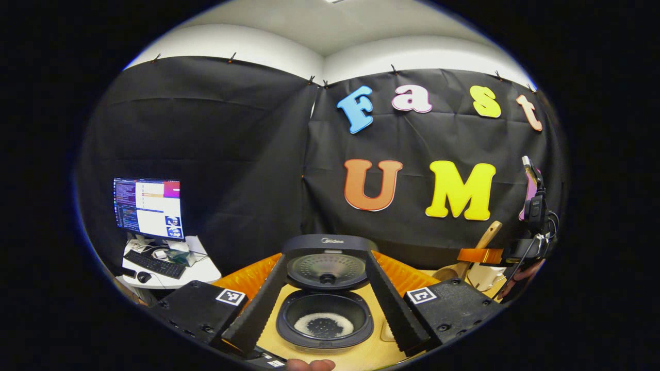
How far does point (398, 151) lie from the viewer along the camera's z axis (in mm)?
757

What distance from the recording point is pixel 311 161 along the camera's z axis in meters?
1.047

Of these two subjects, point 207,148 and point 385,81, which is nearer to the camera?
point 207,148

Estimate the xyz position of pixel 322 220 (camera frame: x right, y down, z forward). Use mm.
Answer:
(-40, 243, 997)

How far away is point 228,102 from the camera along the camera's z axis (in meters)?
0.646

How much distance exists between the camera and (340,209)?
2.942ft

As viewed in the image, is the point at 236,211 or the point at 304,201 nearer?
the point at 236,211

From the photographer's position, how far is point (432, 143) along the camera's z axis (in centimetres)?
62.1

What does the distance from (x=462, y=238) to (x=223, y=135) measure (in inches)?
50.59

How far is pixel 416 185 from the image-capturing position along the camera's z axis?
26.66 inches

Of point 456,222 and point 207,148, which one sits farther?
point 207,148

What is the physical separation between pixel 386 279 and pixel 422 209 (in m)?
0.669

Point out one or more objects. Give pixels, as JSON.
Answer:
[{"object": "dark round rice cooker", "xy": [325, 304]}]

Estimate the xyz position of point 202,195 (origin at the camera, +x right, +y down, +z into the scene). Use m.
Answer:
(-0.666, 0.051, 0.679)

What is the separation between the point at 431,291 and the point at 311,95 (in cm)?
133.1

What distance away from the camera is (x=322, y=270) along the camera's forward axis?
0.324m

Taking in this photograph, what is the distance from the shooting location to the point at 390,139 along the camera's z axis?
0.788 metres
